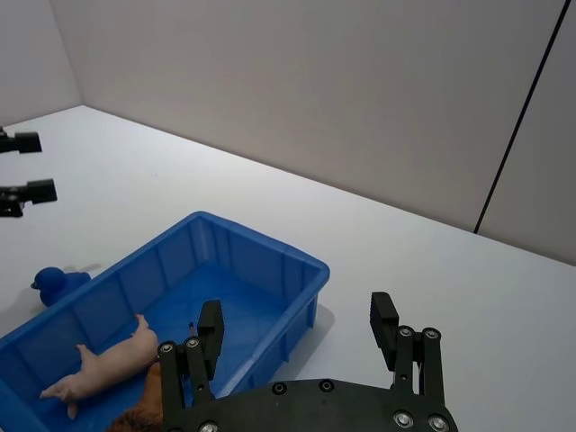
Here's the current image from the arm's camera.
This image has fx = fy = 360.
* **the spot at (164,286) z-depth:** 15.6 inches.
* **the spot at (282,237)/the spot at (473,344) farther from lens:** The spot at (282,237).
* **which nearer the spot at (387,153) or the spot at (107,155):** The spot at (387,153).
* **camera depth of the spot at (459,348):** 13.8 inches.
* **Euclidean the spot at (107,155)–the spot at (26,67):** 13.6 inches.
